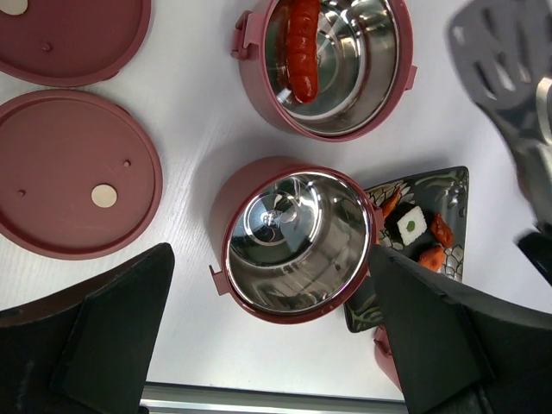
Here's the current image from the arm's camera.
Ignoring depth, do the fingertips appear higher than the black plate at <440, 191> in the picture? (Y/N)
N.

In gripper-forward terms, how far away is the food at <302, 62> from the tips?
About 22.2 centimetres.

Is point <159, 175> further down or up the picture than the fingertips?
Up.

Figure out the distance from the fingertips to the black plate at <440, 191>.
About 34.4 centimetres.

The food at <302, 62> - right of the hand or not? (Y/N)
Y.

